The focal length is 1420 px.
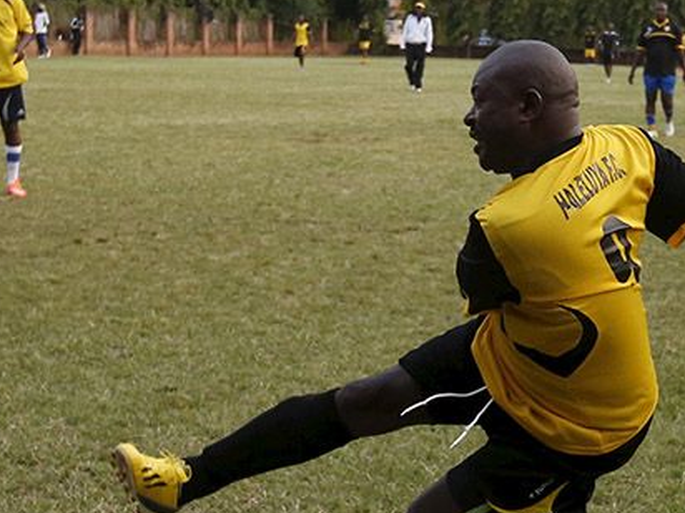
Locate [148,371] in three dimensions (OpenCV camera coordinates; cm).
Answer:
(-95, 57, 707)

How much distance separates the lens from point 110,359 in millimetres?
7327

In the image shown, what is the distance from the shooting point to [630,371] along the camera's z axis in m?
3.56

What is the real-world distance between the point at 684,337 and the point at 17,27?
7787mm

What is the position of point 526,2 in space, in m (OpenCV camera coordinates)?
(8.36, -11.57, 64.66)

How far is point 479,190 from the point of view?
13.9 m

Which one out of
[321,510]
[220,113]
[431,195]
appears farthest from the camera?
[220,113]

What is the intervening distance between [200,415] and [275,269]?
3.54m

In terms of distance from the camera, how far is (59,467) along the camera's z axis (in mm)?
5648

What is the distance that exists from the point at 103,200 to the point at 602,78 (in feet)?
104

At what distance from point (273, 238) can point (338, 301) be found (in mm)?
2387

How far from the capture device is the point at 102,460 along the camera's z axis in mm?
5737

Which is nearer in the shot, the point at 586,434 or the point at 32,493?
the point at 586,434

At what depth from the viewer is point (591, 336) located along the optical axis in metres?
3.48

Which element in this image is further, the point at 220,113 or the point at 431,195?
the point at 220,113

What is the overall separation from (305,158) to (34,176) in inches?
128

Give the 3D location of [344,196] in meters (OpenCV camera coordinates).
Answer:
(0.03, -0.56, 13.34)

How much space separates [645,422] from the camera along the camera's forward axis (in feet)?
12.0

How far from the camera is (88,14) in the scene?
5681cm

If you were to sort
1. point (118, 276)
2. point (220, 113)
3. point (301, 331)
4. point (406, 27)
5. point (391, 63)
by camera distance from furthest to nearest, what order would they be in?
point (391, 63) > point (406, 27) > point (220, 113) > point (118, 276) > point (301, 331)

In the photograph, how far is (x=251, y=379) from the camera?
6.90m

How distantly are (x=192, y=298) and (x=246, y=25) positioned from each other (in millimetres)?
59654

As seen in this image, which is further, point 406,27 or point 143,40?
point 143,40
